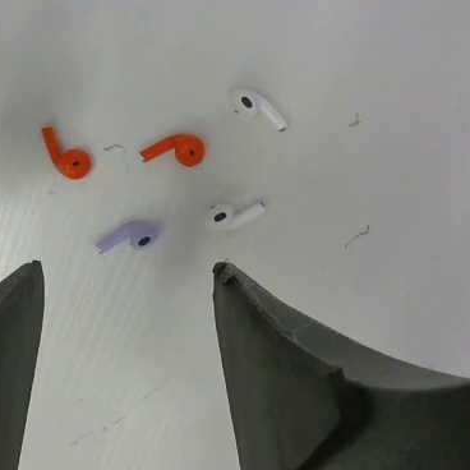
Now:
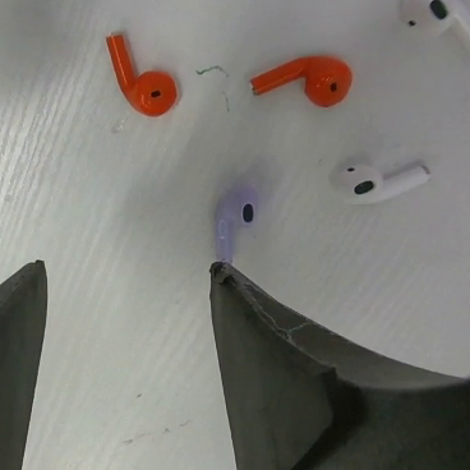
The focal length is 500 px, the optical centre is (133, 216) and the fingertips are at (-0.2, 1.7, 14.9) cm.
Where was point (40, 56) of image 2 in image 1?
out of view
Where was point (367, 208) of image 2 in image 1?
[228, 234]
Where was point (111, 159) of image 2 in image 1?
[49, 212]
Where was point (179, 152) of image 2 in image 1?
[96, 203]
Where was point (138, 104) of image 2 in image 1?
[65, 171]
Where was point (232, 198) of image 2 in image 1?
[137, 233]
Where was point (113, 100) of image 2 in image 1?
[47, 170]
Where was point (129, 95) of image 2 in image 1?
[58, 165]
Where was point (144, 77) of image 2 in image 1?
[68, 153]
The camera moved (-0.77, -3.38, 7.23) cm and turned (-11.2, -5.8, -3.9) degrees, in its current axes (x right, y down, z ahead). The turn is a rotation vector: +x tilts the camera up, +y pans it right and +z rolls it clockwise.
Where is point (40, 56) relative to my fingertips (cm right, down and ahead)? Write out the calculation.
Match in image 1: out of view, so can't triangulate
Depth ~ 17.9 cm
Right of the camera = (x - centre x) * depth / focal length = (40 - 133) * 17.9 / 500 = -3.3 cm
Down from the camera = (y - centre y) * depth / focal length = (56 - 216) * 17.9 / 500 = -5.7 cm
From the fingertips = (right, down, depth) - fingertips = (-3.3, -5.7, 17.9) - (-0.2, 1.7, 14.9) = (-3.1, -7.4, 3.0) cm
Between the fingers? no
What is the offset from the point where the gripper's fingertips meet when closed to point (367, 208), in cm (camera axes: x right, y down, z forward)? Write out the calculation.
Match in image 1: (228, 234)
Lens distortion: small
Without the rotation = (228, 234) rotated by (11.2, 5.8, 3.9) degrees = (285, 143)
Disparity in x = 285 - 367 = -82 px
Pixels from centre = 285 - 133 = 152 px
Depth = (focal length * move right - pixels from centre * move ahead) / disparity = (500 * (-0.77) - 152 * 7.23) / (-82) = (-385 - 1098.96) / (-82) = -1483.96 / (-82) = 18.1 cm
Right of the camera = (x - centre x) * depth / focal length = (367 - 133) * 18.1 / 500 = 8.5 cm
Down from the camera = (y - centre y) * depth / focal length = (208 - 216) * 18.1 / 500 = -0.3 cm
From the fingertips = (right, down, depth) - fingertips = (8.5, -0.3, 18.1) - (-0.2, 1.7, 14.9) = (8.7, -2.0, 3.2) cm
Between the fingers? no
